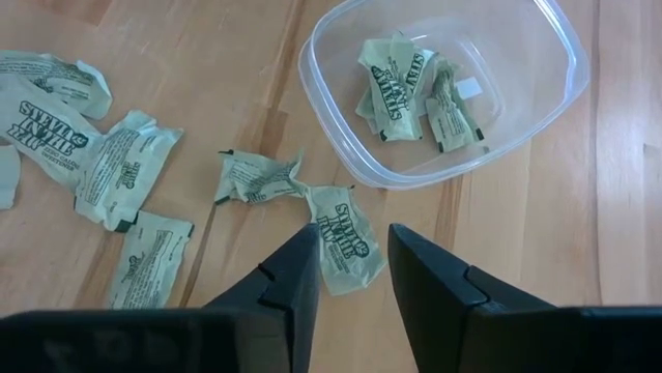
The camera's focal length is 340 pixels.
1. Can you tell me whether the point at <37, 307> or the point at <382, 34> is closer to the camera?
point at <37, 307>
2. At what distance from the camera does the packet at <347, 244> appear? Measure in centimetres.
17
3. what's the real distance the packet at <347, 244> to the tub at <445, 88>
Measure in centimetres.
11
